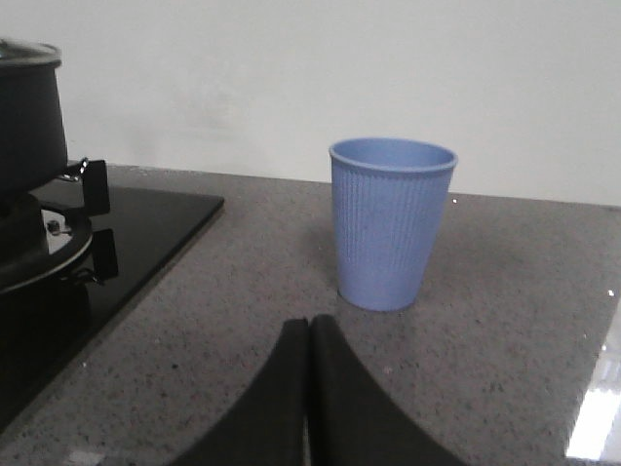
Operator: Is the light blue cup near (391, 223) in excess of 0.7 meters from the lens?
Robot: no
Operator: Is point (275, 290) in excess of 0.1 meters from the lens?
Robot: yes
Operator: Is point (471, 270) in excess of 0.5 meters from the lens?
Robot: no
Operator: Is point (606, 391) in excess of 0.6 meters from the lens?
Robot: no
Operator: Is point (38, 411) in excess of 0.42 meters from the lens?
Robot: no
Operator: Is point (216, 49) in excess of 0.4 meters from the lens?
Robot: yes
